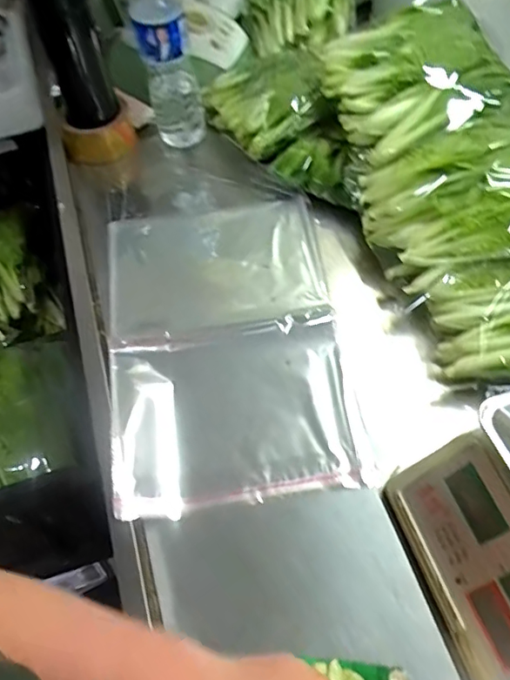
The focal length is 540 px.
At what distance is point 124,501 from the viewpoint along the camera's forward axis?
462 millimetres

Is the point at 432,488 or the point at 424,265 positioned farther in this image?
the point at 424,265

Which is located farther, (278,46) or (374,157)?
(278,46)

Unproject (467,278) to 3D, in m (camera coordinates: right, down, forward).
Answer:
(0.213, -0.061, 0.534)

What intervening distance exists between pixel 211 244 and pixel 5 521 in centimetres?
40.2

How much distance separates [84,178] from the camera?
734 mm

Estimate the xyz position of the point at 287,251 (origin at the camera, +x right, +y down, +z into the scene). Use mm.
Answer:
(40, -105, 658)

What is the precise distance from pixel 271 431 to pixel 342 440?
7.1cm

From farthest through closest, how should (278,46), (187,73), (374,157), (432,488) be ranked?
(278,46)
(187,73)
(374,157)
(432,488)

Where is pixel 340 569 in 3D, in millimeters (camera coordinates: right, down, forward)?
(74, 199, 445)

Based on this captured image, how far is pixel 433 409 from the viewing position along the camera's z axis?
0.555 meters

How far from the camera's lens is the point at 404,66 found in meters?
0.638

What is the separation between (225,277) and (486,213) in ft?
0.987

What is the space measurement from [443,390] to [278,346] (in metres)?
0.186

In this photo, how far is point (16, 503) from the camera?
20.16 inches

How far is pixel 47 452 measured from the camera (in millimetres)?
632

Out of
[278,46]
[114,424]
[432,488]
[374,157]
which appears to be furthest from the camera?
[278,46]

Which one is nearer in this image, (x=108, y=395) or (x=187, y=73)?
(x=108, y=395)

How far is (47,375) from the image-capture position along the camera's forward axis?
0.807 metres

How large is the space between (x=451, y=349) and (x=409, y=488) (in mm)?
150

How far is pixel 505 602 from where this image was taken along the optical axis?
37.5 centimetres

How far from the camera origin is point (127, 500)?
0.464 metres

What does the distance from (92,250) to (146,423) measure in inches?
9.38
